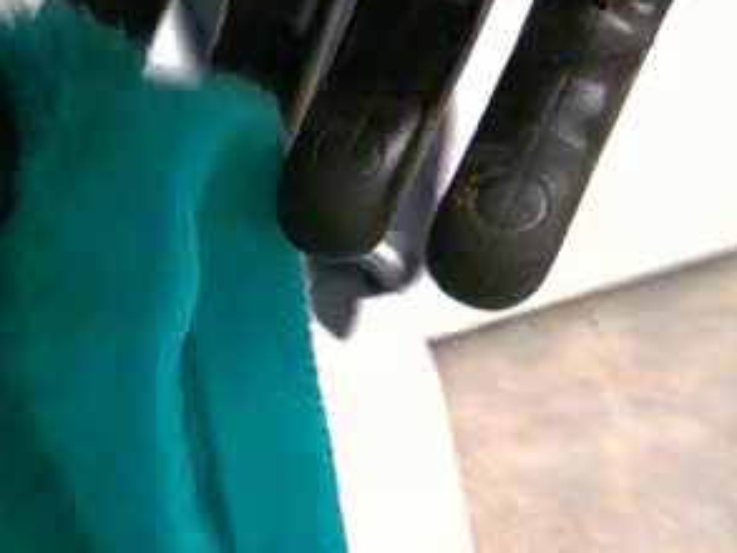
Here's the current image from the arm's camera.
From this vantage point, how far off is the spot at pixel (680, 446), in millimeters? 772
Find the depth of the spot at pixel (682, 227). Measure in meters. 0.844
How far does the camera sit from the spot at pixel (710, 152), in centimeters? 80.0
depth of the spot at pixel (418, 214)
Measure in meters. 0.526
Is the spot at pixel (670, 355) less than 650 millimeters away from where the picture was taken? no
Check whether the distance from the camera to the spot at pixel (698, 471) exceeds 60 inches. no
